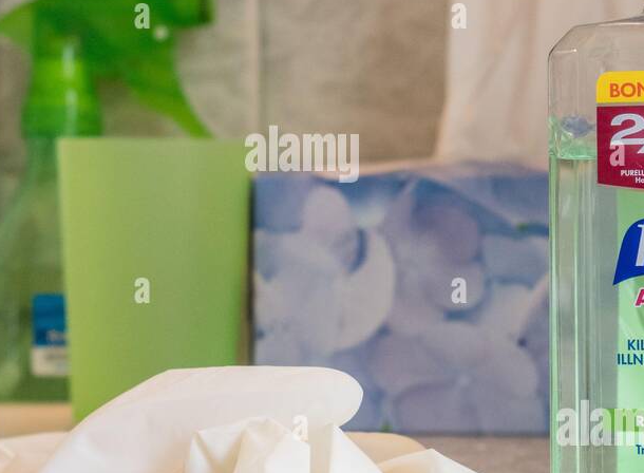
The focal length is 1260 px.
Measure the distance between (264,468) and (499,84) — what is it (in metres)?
0.39

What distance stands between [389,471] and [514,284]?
21 centimetres

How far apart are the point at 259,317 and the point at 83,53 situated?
229mm

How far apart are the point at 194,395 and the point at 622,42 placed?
18 centimetres

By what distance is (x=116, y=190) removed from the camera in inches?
24.1

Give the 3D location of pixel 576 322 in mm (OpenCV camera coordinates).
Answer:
(81, 27, 402)

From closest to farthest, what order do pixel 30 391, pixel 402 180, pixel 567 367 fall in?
pixel 567 367, pixel 402 180, pixel 30 391

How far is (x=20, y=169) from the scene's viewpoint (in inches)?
31.1

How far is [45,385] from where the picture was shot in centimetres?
74

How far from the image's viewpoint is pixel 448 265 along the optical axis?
621 millimetres

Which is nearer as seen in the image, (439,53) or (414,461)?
(414,461)

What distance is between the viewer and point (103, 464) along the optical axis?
42cm

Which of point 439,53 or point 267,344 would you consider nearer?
point 267,344

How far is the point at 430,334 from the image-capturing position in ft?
2.05

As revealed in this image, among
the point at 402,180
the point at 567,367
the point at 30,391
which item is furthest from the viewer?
the point at 30,391

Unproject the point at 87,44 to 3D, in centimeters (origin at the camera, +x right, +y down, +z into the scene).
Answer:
(-14, -12, 76)

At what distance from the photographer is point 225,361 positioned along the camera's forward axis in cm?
64

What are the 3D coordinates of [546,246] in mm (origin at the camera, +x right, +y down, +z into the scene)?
(110, 5, 619)

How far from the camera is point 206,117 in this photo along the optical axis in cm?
78

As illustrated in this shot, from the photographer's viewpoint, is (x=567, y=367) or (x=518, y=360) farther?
(x=518, y=360)

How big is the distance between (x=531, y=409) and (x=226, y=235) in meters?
0.17

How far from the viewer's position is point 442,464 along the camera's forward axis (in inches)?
16.1

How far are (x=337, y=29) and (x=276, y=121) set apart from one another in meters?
0.07
